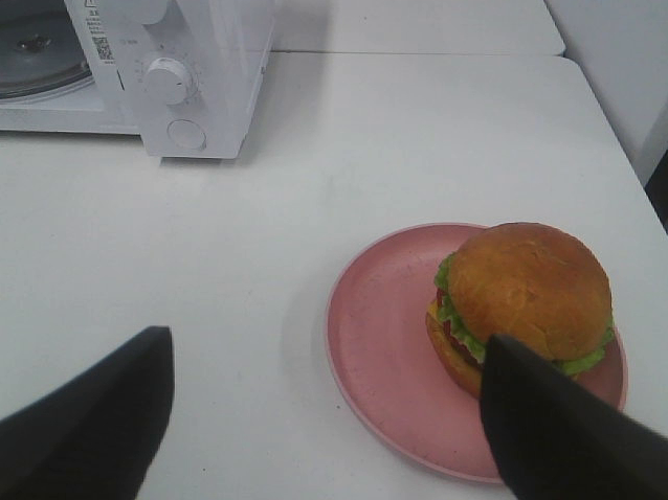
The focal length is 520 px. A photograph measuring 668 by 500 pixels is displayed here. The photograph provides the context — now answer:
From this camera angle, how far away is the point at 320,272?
448mm

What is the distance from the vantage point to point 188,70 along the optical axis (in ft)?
1.456

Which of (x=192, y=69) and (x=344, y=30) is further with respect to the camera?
(x=344, y=30)

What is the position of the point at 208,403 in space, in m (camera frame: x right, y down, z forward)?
(-0.090, 0.110, 0.382)

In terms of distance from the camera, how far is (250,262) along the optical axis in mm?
461

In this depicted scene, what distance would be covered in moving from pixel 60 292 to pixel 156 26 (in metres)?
0.235

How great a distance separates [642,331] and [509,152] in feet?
0.719

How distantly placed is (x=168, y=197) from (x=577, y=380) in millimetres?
480

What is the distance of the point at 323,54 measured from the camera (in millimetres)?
684

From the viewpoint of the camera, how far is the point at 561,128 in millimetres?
553

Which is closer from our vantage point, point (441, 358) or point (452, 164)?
point (441, 358)

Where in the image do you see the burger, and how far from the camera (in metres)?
(528, 287), 0.297 metres

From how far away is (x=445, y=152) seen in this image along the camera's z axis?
54.1 cm

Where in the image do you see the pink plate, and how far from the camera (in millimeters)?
[386,345], 378 millimeters

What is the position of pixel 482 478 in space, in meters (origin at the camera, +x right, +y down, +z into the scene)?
(0.086, 0.133, 0.312)

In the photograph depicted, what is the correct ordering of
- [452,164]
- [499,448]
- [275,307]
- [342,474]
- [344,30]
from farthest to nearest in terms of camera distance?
[344,30]
[452,164]
[275,307]
[342,474]
[499,448]

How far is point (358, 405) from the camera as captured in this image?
34.4cm

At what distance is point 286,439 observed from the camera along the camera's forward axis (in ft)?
1.176

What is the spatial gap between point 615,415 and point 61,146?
0.612 m
